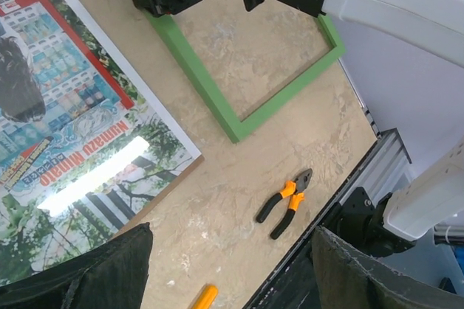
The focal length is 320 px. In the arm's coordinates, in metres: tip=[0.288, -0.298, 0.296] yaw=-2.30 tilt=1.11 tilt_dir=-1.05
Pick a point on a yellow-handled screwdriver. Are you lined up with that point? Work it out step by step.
Yellow-handled screwdriver: pixel (210, 291)
Where the gripper would land if lowered vertically: (115, 233)
Offset right in the picture ≈ 0.125 m
Offset up in the picture ≈ -0.076 m
Picture right, in the arm's axes = (cos(yaw), sin(yaw)) = (cos(-2.30), sin(-2.30)) = (-0.666, -0.746)
Picture up, in the arm's axes = (-sin(yaw), cos(yaw)) = (0.746, -0.666)
Move = offset right × picture right + offset up × picture up = 0.125 × (-0.666, -0.746) + (-0.076) × (0.746, -0.666) = (-0.140, -0.043) m
Target = tip + move = (0.288, -0.298) + (-0.140, -0.043) = (0.148, -0.341) m
Length of the move = √((-0.140)² + (-0.043)²) = 0.146 m
Lined up (within 0.02 m)? 0.146 ≥ 0.02, so no
